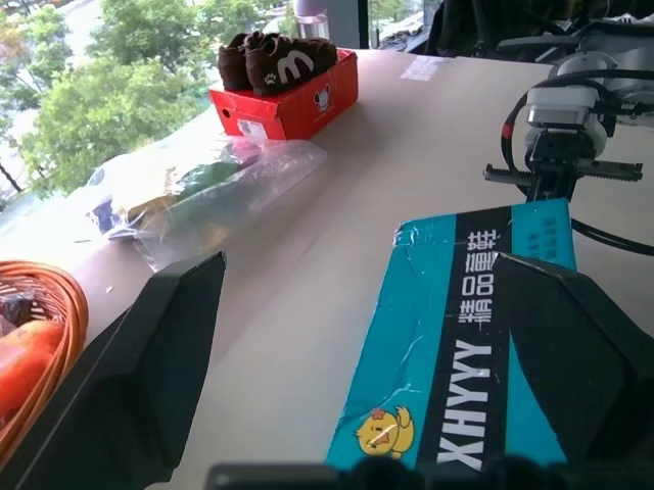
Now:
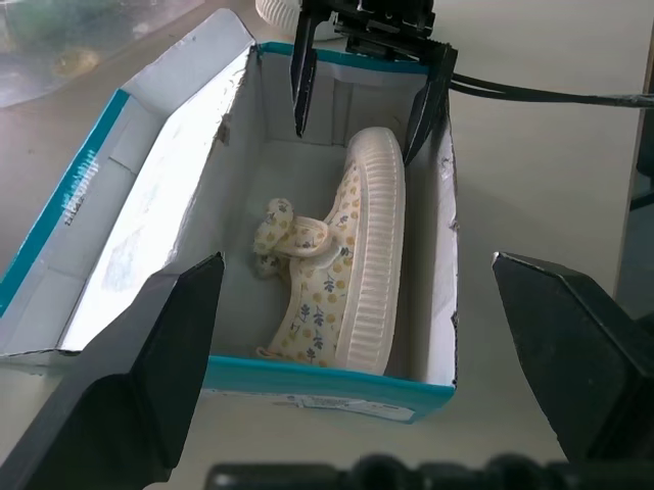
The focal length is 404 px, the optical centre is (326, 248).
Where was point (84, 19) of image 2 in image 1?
[218, 203]
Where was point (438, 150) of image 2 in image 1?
hidden
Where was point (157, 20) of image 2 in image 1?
[269, 195]
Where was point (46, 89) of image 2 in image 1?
[189, 257]
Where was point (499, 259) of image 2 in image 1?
on the gripper
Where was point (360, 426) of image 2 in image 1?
out of view
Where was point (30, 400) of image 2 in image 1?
out of view
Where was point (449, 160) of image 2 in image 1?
hidden
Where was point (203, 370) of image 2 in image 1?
on the gripper
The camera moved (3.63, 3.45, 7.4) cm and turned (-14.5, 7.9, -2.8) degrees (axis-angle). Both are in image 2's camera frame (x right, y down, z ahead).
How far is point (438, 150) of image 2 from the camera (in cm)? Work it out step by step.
Same point in image 1: hidden, so can't triangulate
Depth by eye ≈ 22.6 cm
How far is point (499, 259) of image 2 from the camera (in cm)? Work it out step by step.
Same point in image 1: it moves with the camera, so can't triangulate
Depth by eye ≈ 10.1 cm
